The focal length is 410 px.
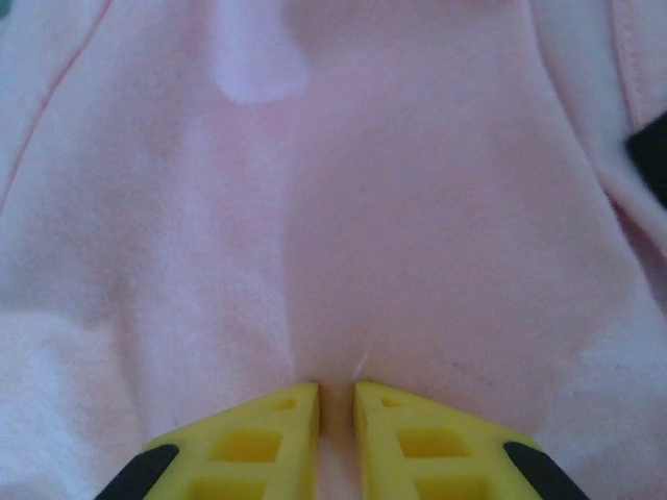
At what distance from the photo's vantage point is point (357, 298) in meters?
0.094

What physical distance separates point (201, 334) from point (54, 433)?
2.04 inches

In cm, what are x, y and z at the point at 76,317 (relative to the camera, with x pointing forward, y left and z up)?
(11.1, 7.2, -1.9)

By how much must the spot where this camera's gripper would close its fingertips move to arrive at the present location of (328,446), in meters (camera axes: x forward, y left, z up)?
(0.003, 0.003, -0.012)

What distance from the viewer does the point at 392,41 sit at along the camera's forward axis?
0.293 feet

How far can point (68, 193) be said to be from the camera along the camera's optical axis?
0.353ft

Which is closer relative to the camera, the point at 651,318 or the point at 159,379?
the point at 651,318

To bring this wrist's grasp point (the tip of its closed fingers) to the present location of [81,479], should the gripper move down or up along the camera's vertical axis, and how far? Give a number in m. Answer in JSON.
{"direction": "down", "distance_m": 0.027}

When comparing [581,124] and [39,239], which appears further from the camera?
[39,239]

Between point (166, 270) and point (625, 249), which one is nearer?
point (625, 249)

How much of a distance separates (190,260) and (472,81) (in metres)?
0.079

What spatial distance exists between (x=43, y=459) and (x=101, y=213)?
69mm

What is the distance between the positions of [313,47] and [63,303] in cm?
9.5

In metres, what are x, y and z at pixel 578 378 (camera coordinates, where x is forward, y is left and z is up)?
(0.083, -0.049, -0.027)

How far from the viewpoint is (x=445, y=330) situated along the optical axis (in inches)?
3.49

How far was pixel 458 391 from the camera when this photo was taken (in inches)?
3.44

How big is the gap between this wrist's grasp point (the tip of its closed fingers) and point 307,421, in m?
0.022

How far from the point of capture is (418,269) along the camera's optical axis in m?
0.091

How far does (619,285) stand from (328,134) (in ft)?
0.229

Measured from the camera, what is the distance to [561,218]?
0.085m

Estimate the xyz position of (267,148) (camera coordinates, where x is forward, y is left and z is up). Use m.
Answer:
(0.100, 0.017, 0.024)

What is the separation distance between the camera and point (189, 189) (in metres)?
0.103

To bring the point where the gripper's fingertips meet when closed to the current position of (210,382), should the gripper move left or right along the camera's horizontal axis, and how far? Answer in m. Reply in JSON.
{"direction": "left", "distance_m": 0.032}

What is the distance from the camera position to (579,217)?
3.29 inches

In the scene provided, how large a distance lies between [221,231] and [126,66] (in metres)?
0.050
